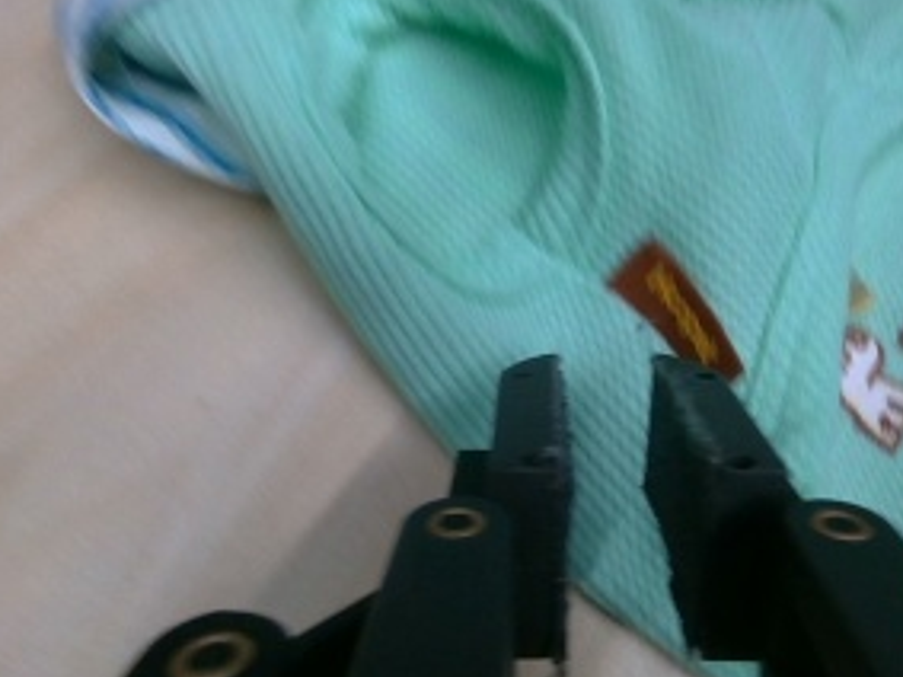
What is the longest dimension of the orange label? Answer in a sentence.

Judging from the image, the orange label is about 0.027 m long.

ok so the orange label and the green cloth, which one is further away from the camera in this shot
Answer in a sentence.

Comparing the orange label with the green cloth, the object at greater depth is the green cloth.

